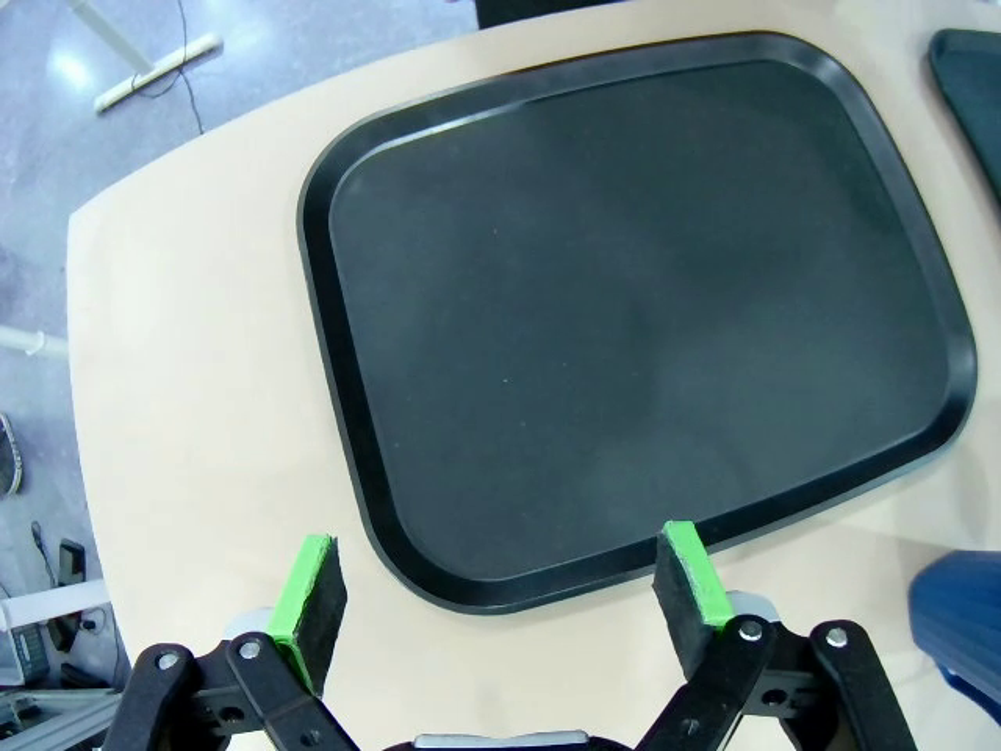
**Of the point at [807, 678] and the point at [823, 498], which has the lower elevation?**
The point at [823, 498] is lower.

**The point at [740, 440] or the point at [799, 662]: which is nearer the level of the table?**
The point at [740, 440] is lower.

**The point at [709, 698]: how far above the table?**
Its height is 19.2 centimeters.

